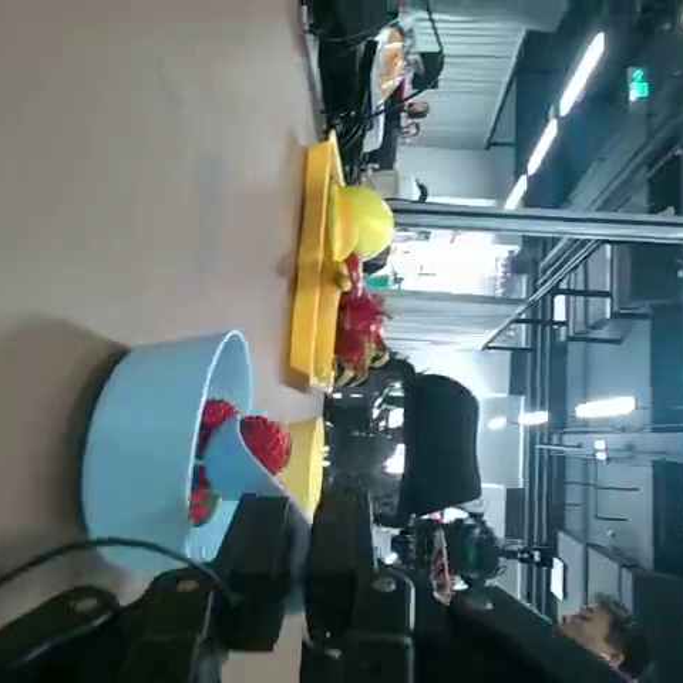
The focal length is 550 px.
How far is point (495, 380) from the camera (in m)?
6.987
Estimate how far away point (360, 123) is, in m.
0.905
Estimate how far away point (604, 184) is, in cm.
537.4
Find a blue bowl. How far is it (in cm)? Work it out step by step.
Location: (141, 441)
Edge pixels: (150, 540), (182, 340)
Size in the image = sqrt((182 - 150)^2 + (540 - 340)^2) = 203 px
Actual size ≈ 7.9 cm
Distance from the camera = focal length * actual size / size in the image = 550 * 7.9 / 203 = 21.4 cm
